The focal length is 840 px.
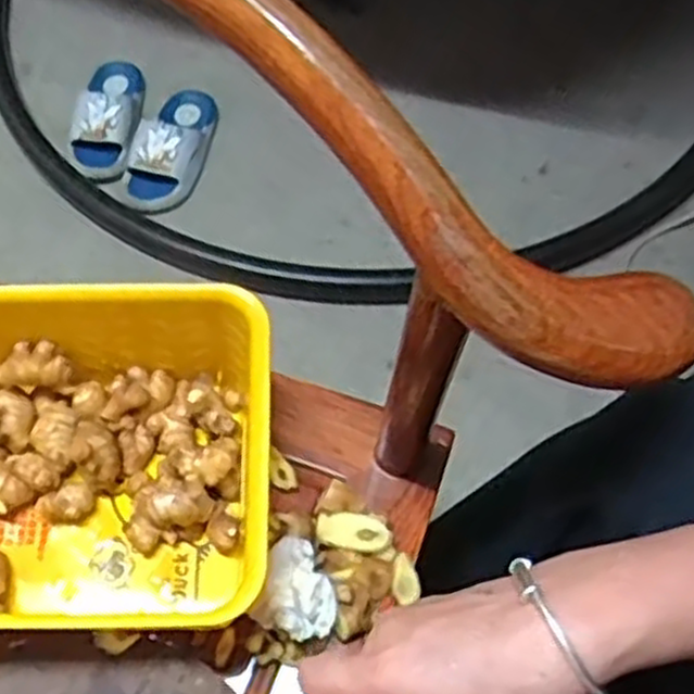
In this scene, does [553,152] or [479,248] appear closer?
[479,248]

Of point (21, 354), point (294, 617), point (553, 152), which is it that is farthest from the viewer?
point (553, 152)

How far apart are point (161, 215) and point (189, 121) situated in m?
0.151

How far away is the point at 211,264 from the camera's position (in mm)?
1089

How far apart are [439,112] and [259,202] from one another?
276mm

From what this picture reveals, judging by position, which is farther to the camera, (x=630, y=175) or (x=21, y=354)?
(x=630, y=175)

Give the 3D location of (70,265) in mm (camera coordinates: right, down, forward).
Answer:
(-380, -111, 1119)

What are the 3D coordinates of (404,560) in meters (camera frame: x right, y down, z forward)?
(0.034, 0.131, 0.514)

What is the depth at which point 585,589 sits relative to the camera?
0.342 metres

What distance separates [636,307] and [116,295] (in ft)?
0.949

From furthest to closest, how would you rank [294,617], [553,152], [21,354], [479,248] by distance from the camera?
[553,152] > [21,354] > [294,617] > [479,248]

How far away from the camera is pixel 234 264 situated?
108.6 centimetres

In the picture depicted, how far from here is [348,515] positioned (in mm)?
518

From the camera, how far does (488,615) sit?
0.344m

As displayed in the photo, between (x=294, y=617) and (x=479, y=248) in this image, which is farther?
(x=294, y=617)

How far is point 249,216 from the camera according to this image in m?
1.186

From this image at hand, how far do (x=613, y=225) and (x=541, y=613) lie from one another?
846mm

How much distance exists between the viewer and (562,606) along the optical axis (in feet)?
1.110

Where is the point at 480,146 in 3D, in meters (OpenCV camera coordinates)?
(0.177, -0.273, 1.207)

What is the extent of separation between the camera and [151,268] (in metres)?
1.107

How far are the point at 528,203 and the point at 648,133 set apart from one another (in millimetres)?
232

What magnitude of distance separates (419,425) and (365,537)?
0.276 feet

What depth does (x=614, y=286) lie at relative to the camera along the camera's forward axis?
37.4cm
